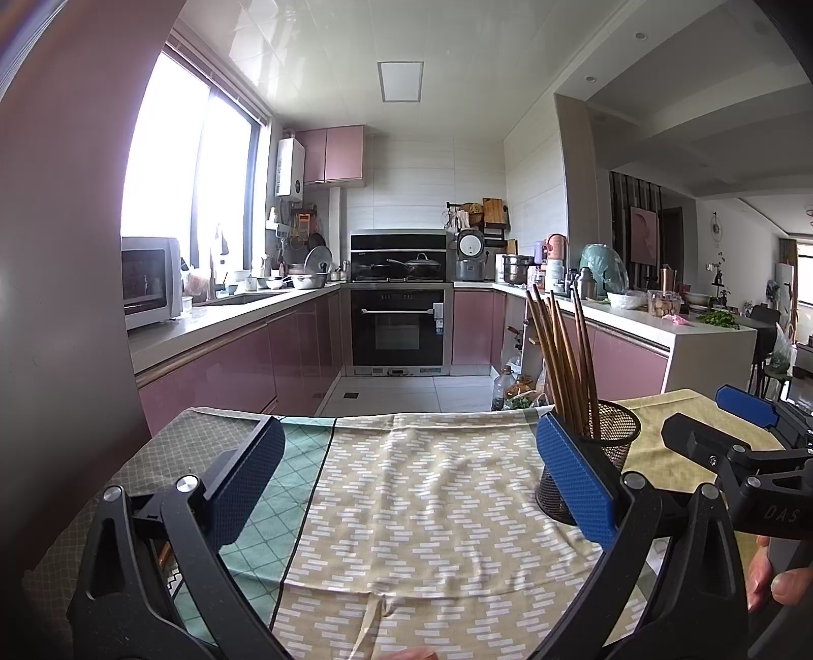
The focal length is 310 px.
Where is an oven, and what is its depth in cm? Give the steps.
Position in the image: (402, 324)
Opposite edges: (351, 329), (450, 329)
Span in pixels = 450 − 351 = 99 px
Actual span ≈ 81.4 cm
Depth = focal length × actual span / span in pixels = 310 × 81.4 / 99 = 254.9 cm
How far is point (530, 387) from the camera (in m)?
1.70
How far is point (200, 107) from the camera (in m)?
1.21
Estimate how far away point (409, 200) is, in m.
2.88
